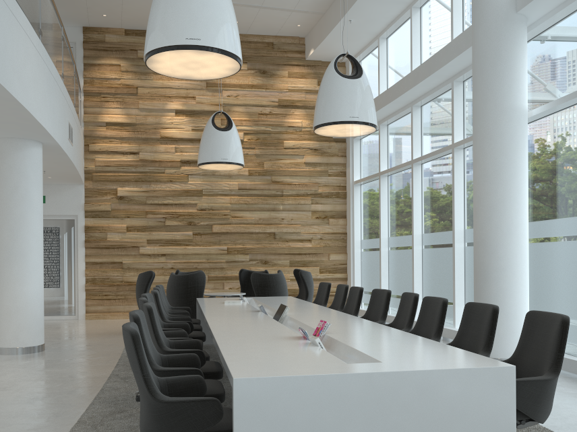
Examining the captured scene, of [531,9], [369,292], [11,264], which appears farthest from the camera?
[369,292]

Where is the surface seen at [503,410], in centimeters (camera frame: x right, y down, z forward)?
(114, 103, 308)

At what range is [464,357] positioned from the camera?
339 centimetres

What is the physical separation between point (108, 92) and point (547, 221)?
1023 centimetres

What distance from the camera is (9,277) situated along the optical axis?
334 inches

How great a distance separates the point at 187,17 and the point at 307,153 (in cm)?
950

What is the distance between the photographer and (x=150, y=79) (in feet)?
46.5

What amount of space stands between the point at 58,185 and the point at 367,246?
721 cm

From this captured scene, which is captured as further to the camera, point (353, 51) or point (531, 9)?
point (353, 51)

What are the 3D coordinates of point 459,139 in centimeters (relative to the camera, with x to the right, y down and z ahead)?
(278, -124, 982)

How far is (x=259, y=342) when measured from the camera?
4096mm

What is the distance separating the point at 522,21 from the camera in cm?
746

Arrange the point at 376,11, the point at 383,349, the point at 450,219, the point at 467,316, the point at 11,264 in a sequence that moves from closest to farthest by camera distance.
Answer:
the point at 383,349 → the point at 467,316 → the point at 11,264 → the point at 450,219 → the point at 376,11

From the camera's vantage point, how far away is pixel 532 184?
792cm

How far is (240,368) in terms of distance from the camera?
3.11 m

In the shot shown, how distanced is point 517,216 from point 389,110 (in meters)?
5.33

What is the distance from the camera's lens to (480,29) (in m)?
7.57

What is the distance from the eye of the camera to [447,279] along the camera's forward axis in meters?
10.2

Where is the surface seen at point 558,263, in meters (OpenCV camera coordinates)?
(3.32, 0.58, 7.30)

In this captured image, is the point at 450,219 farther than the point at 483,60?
Yes

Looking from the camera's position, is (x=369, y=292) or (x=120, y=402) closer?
(x=120, y=402)

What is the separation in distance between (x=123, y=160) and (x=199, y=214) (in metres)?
2.14

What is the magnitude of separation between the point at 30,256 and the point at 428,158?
6.77 m
